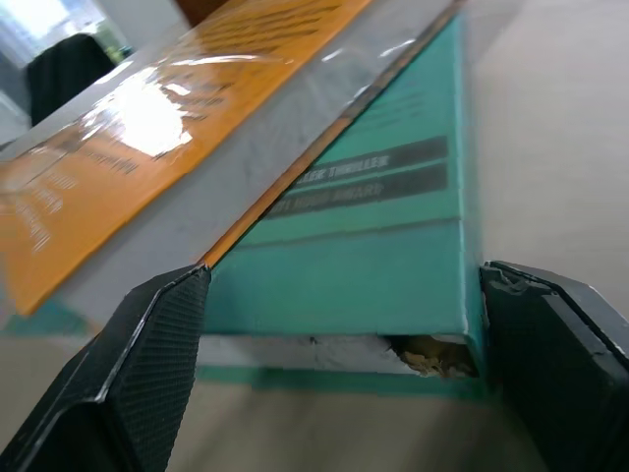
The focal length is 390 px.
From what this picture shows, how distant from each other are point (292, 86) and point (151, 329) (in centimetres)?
10.0

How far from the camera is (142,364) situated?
0.064 metres

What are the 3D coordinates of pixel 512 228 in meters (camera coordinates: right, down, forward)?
(0.058, -0.002, 0.110)

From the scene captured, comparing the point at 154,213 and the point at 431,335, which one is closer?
the point at 431,335

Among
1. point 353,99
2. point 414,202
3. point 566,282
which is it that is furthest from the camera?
point 353,99

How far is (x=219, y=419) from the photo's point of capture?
0.113m

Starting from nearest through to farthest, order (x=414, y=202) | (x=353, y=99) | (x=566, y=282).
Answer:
(x=566, y=282), (x=414, y=202), (x=353, y=99)

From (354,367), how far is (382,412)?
1.2cm

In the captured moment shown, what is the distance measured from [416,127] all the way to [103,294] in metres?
0.103

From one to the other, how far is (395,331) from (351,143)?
7.7 cm

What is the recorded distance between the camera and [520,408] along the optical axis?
0.266 ft

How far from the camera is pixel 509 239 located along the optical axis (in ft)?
0.356

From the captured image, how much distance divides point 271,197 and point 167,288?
0.059 meters

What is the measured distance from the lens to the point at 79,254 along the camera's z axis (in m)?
0.097

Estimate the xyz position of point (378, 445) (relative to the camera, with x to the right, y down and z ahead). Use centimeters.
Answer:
(1.6, 4.9, 9.0)

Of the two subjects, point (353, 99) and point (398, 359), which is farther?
point (353, 99)

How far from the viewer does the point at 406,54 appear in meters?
0.155

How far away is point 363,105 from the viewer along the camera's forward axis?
0.145 meters

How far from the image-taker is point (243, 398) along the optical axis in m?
0.114

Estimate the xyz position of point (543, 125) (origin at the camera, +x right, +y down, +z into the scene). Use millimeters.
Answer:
(81, -38, 133)

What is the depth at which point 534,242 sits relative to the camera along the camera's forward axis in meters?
0.105

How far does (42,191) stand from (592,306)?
0.185 m

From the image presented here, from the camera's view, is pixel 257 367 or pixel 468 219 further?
pixel 257 367
